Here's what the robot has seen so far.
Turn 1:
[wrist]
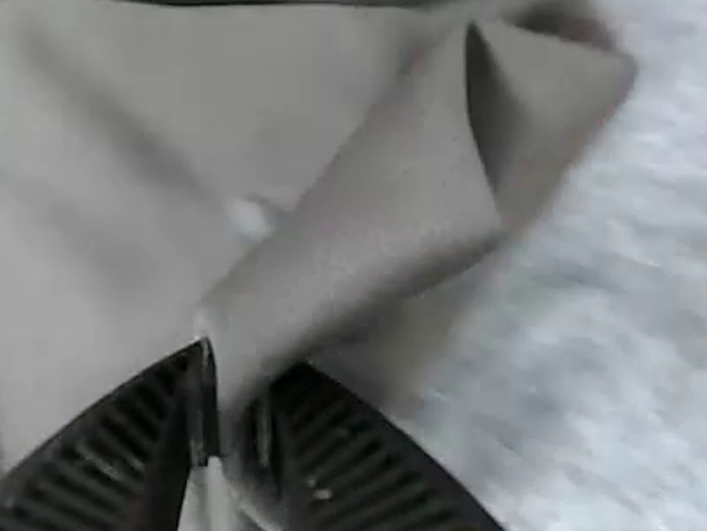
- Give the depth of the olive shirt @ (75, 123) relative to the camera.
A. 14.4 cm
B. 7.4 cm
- A
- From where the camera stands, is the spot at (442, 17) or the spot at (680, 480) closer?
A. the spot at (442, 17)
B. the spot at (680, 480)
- A
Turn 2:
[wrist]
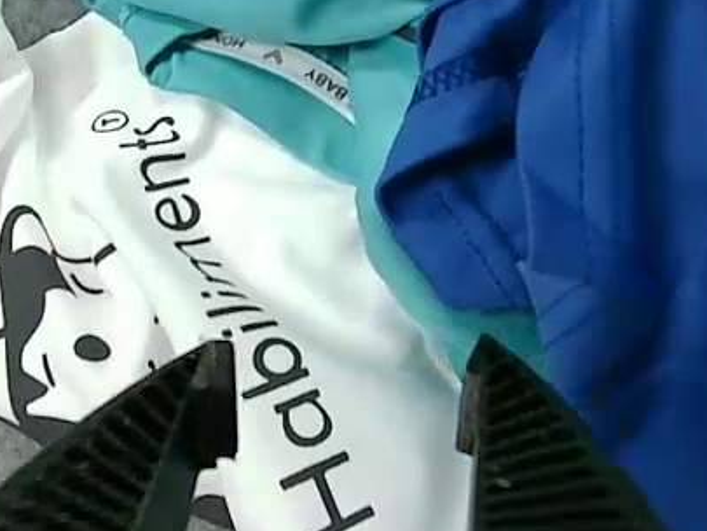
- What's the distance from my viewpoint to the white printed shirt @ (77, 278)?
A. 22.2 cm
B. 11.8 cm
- A
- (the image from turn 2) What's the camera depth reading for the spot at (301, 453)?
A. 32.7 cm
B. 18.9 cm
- B
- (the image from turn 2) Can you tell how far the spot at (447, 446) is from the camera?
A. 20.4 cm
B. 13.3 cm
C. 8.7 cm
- A
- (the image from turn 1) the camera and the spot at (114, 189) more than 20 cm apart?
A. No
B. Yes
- A
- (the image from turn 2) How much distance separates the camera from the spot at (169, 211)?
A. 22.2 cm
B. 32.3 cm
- A
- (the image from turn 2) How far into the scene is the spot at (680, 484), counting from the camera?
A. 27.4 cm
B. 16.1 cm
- B
